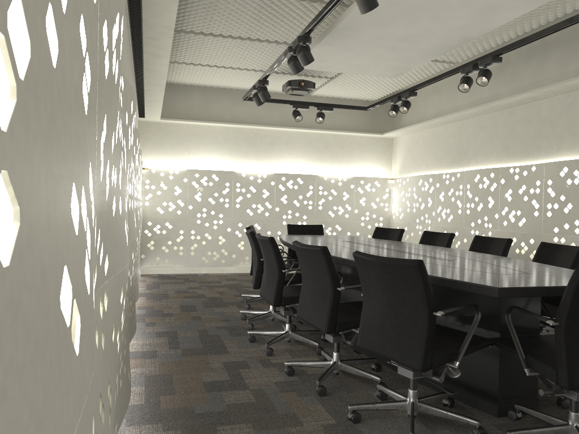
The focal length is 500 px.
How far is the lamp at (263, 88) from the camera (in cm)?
448.8
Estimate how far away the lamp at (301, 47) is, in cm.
332.7
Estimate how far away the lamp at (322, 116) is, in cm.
556.6
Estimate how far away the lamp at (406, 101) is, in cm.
482.1
